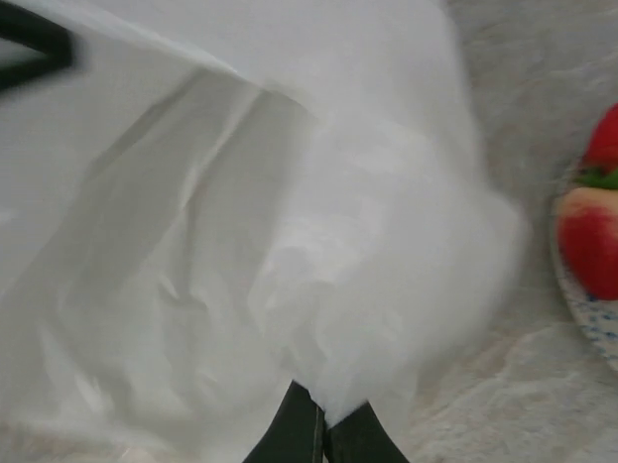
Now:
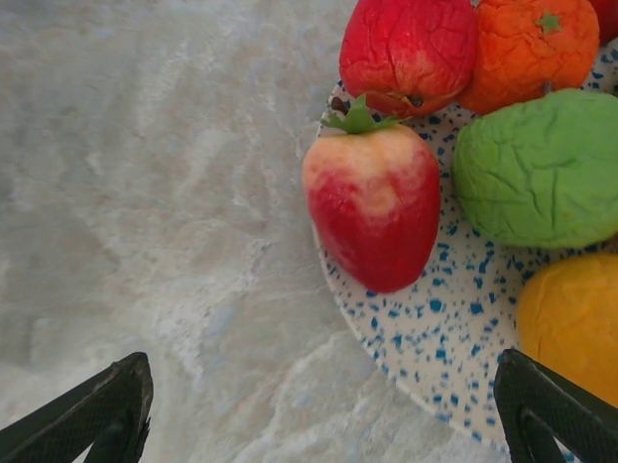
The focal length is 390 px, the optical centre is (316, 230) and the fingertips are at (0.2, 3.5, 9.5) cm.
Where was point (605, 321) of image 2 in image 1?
out of view
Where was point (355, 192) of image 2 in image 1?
[608, 222]
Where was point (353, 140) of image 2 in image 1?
[607, 192]
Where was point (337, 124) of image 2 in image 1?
[591, 182]
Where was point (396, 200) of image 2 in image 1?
out of view
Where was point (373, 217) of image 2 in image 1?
out of view
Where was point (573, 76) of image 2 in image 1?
out of view
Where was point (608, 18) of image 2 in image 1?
out of view
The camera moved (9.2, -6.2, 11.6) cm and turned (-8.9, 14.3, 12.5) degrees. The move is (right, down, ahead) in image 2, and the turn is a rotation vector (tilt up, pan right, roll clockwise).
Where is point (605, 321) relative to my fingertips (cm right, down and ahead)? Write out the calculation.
In image 1: out of view, so can't triangulate
Depth by eye ~ 13.7 cm
Right of the camera ~ 10.3 cm
Down from the camera ~ 3.3 cm
Offset = (right, down, depth) - fingertips = (10.3, 3.3, 13.7) - (0.2, 3.5, 9.5) = (10.1, -0.2, 4.2) cm
Between the fingers? no
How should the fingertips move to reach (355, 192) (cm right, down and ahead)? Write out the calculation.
In image 1: (608, 222)
Lens distortion: small
With the camera's turn undone = (608, 222) rotated by (8.9, -14.3, -12.5) degrees = (470, 119)
Disparity in x = 470 - 355 = 115 px
Pixels from centre = 470 - 316 = 154 px
Depth = (focal length * move right - pixels from centre * move ahead) / disparity = (390 * 9.2 - 154 * 11.6) / 115 = (3588 - 1786.4) / 115 = 1801.6 / 115 = 15.7 cm
Right of the camera = (x - centre x) * depth / focal length = (355 - 316) * 15.7 / 390 = 1.6 cm
Down from the camera = (y - centre y) * depth / focal length = (192 - 230) * 15.7 / 390 = -1.5 cm
Offset = (right, down, depth) - fingertips = (1.6, -1.5, 15.7) - (0.2, 3.5, 9.5) = (1.4, -5.0, 6.2) cm
Between the fingers? no
